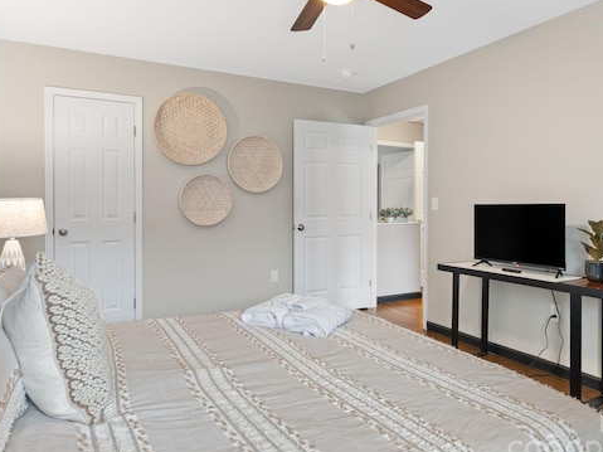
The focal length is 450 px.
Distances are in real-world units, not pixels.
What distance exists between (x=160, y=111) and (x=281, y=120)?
1.20 m

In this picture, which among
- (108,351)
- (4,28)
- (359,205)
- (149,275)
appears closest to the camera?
(108,351)

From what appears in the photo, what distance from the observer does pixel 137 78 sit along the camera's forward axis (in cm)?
407

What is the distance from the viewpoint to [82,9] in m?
3.08

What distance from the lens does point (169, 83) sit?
4182 mm

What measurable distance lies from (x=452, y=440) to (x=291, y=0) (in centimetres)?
266

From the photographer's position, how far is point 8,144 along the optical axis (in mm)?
3689

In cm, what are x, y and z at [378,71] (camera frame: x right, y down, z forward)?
(75, -151, 429)

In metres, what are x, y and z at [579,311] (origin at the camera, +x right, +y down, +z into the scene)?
(1.63, 0.50, 2.56)

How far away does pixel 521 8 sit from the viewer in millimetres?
2875

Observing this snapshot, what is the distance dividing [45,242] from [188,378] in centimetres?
284

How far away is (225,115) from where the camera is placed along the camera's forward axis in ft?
14.5

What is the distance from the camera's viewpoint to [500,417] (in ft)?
4.13

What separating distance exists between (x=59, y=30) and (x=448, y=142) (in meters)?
3.25

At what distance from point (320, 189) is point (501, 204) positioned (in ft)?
6.48

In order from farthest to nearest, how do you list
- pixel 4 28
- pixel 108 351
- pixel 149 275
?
1. pixel 149 275
2. pixel 4 28
3. pixel 108 351

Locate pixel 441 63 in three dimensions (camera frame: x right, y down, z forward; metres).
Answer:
(1.27, -1.47, 3.97)

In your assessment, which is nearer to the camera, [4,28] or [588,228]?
[588,228]

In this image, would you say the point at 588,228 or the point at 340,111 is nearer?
the point at 588,228

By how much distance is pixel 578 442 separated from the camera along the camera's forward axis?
121 centimetres

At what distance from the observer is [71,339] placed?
134cm

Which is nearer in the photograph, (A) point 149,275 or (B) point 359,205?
(A) point 149,275

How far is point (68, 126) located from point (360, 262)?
10.2ft
